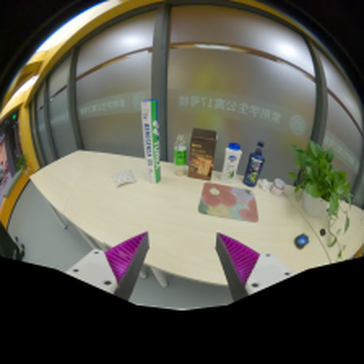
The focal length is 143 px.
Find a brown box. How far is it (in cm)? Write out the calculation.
Position in the image: (202, 153)
Opposite edges: (191, 153), (213, 155)
Size in pixels = sqrt((213 - 191)^2 + (155 - 153)^2) = 22 px
True size ≈ 10.5 cm
Depth = focal length * true size / size in pixels = 143 * 10.5 / 22 = 68.2 cm
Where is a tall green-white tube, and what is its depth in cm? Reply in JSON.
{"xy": [153, 140], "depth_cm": 56.2}
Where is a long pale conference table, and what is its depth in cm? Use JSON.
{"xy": [114, 198], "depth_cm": 59.0}
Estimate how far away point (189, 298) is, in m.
0.818
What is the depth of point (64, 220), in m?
1.293
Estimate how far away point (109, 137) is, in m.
1.000
